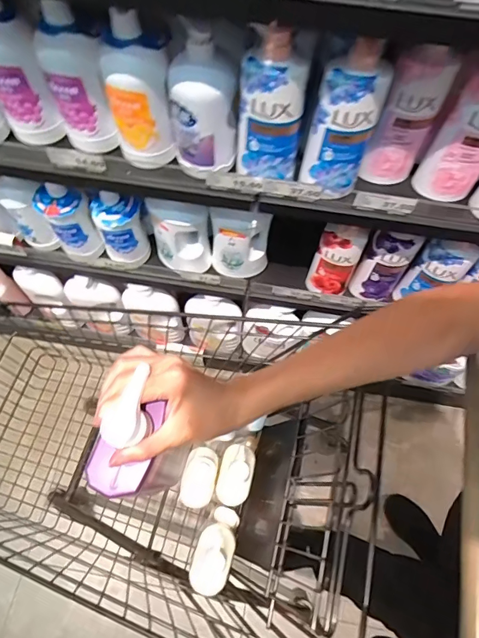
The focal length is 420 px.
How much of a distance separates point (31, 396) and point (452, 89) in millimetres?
923

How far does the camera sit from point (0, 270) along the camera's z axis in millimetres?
1130

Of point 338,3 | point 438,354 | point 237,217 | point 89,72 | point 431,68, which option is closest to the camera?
point 438,354

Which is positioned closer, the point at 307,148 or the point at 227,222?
the point at 307,148

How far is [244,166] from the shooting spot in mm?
660

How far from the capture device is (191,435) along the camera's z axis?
0.352 metres

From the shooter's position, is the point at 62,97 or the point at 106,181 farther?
the point at 106,181

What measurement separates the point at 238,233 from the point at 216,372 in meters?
0.621

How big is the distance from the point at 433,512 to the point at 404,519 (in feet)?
0.285

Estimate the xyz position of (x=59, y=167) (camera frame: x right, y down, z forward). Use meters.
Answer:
(-0.301, -0.253, 0.707)

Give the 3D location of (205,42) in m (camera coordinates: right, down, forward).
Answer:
(-0.042, -0.349, 0.534)

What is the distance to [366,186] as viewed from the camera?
0.714 meters

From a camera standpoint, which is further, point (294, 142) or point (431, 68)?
point (294, 142)

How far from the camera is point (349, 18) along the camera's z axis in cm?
42.9

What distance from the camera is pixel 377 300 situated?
96.3 cm

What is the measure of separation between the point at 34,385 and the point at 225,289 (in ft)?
1.511

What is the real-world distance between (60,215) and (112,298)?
1.007 ft

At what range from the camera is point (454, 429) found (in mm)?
1323

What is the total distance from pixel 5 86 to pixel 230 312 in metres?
0.659

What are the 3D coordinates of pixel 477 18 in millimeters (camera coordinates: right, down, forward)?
(233, -294, 413)

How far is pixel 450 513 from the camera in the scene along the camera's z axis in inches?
46.82

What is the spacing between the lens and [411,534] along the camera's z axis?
1.172 m

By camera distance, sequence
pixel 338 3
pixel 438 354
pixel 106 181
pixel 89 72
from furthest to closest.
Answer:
pixel 106 181
pixel 89 72
pixel 338 3
pixel 438 354
